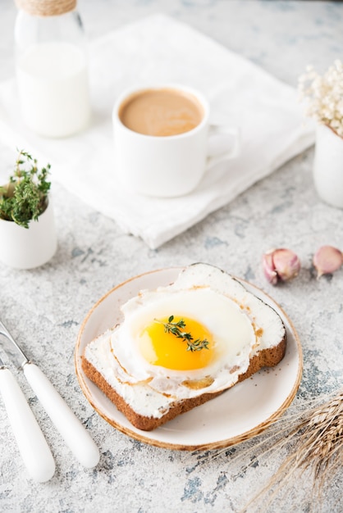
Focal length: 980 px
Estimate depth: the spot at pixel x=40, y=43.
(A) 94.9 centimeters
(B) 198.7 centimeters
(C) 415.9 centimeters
A
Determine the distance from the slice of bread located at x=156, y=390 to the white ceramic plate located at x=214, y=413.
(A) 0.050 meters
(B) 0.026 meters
A
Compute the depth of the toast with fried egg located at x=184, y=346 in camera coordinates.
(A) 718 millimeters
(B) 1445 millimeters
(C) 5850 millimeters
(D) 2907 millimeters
A
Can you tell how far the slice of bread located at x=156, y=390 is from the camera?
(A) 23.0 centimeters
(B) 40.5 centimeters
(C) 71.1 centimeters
C
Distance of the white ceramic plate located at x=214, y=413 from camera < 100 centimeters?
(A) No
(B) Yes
B
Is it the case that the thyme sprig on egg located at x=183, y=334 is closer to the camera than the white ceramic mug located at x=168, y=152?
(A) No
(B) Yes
B
